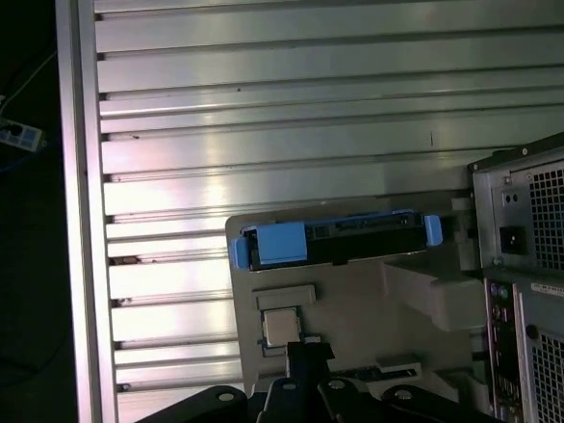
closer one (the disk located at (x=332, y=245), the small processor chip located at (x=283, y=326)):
the disk
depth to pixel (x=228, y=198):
37cm
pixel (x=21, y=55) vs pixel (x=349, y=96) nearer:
pixel (x=349, y=96)
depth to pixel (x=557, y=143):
25cm
